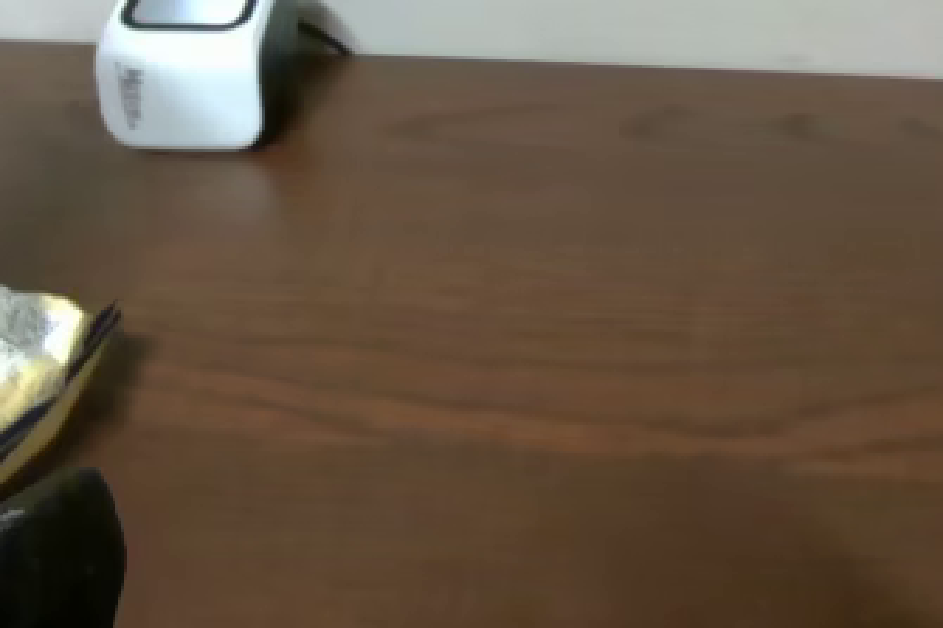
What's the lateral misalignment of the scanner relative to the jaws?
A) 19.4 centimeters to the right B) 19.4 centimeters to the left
B

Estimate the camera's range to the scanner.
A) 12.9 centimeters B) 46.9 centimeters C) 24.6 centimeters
B

